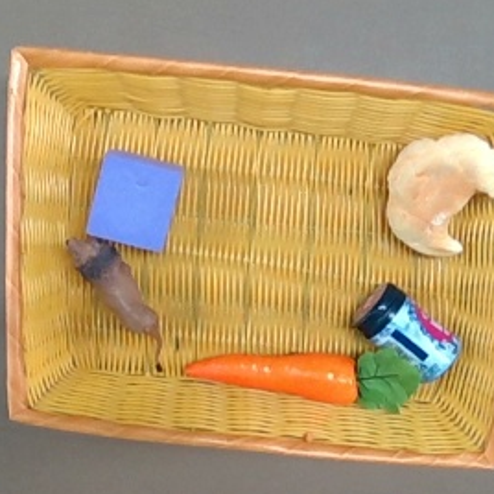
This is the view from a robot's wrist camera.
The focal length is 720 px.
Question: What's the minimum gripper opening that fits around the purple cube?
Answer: Close to 5.8 centimeters.

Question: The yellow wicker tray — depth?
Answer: Estimated at 59.4 centimeters.

